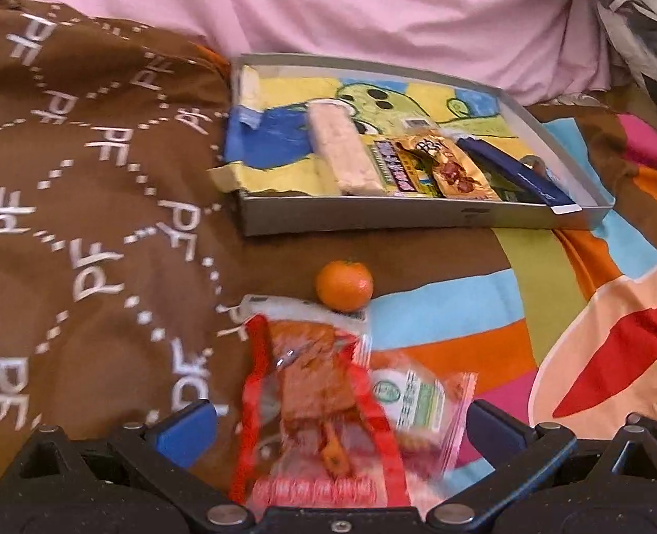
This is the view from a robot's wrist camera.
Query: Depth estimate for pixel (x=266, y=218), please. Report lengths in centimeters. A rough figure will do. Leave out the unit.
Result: 25
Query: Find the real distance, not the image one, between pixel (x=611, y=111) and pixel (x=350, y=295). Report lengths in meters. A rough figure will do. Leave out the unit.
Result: 0.54
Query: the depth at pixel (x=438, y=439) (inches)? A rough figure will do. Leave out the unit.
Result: 7
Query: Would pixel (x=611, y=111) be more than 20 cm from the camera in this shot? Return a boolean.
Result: True
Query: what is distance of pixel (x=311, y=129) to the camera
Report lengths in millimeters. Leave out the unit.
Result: 310
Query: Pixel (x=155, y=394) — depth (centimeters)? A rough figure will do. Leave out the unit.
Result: 15
